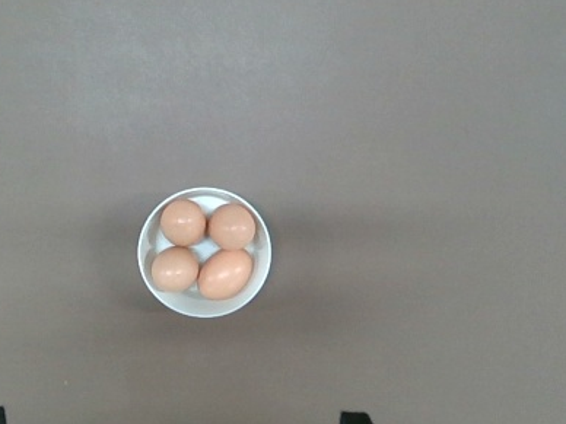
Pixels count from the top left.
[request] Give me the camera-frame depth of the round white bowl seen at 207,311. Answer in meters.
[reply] 0.515 meters
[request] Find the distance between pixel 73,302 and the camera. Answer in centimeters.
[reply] 53.8 centimeters
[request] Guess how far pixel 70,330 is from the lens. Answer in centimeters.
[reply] 54.2 centimeters
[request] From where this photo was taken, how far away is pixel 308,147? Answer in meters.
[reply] 0.547 meters
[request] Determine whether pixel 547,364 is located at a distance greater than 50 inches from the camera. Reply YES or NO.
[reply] NO
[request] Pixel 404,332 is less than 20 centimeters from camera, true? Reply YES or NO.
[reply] NO
